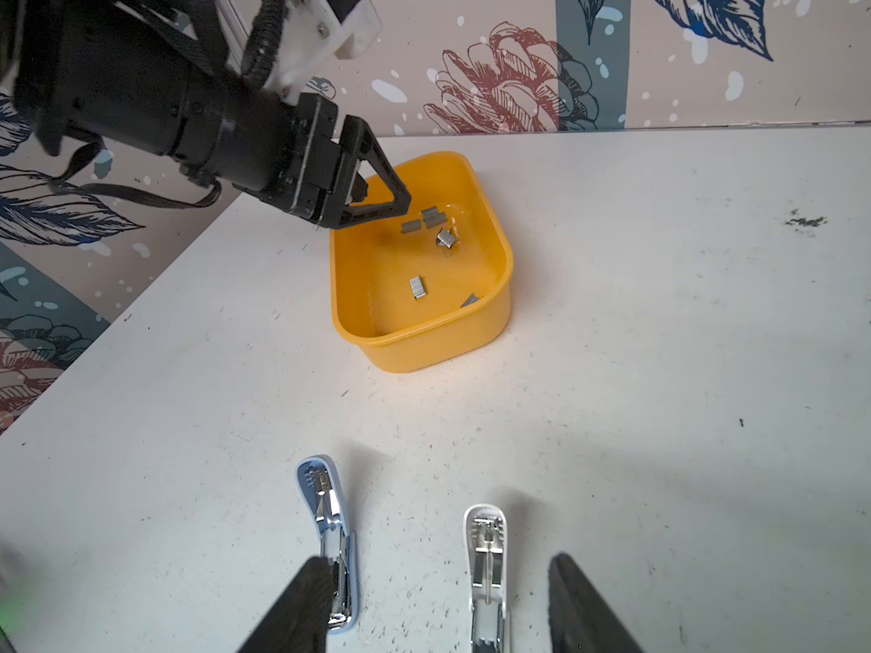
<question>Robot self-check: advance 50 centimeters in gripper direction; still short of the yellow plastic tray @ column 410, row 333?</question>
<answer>No.</answer>
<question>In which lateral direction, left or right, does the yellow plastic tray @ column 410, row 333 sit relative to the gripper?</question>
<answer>Left.</answer>
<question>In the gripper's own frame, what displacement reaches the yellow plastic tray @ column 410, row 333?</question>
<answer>Left by 1.9 centimeters / down by 5.2 centimeters / forward by 22.7 centimeters.</answer>
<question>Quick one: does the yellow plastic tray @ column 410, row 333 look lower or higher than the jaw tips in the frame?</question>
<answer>Higher.</answer>
